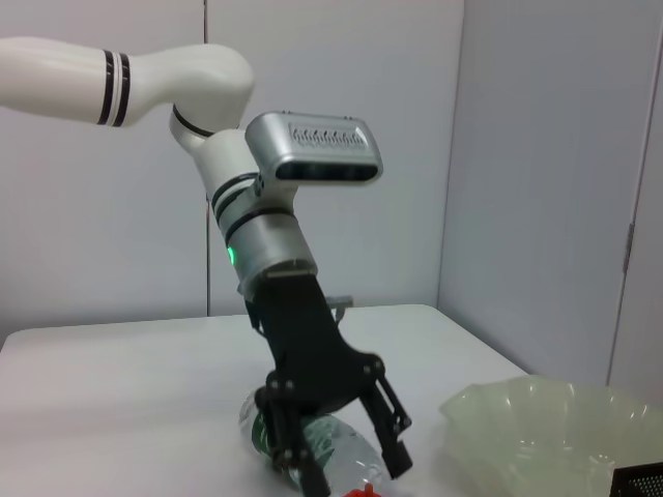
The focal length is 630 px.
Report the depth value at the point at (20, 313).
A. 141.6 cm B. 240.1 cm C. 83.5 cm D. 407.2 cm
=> C. 83.5 cm
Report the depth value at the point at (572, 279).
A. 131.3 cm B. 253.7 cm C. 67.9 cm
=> C. 67.9 cm
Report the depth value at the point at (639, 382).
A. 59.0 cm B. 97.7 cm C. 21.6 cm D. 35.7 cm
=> A. 59.0 cm
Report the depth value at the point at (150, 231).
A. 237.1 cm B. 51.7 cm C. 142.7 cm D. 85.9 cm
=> D. 85.9 cm
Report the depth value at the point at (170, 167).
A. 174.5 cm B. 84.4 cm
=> B. 84.4 cm
